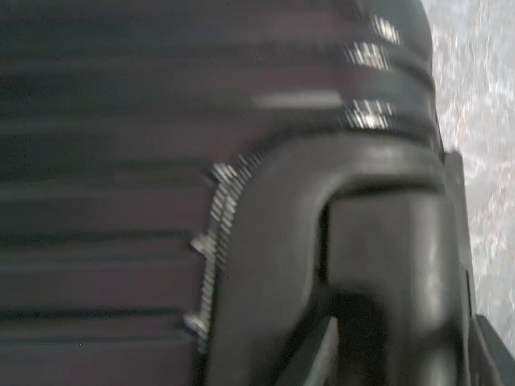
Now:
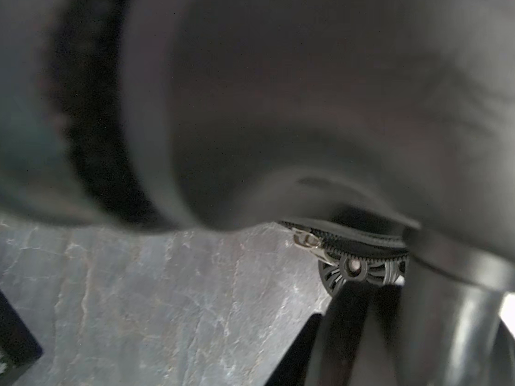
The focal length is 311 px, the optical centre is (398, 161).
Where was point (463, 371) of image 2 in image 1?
moved
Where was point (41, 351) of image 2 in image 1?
out of view
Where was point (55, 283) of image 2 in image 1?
out of view
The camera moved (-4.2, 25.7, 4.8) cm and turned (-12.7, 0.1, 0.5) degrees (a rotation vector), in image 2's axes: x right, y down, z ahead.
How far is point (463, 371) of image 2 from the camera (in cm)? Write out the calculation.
Same point in image 1: it moved, so can't triangulate
Estimated depth ≈ 5.4 cm
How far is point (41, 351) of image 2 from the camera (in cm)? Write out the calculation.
Same point in image 1: out of view, so can't triangulate
Estimated depth ≈ 24.5 cm
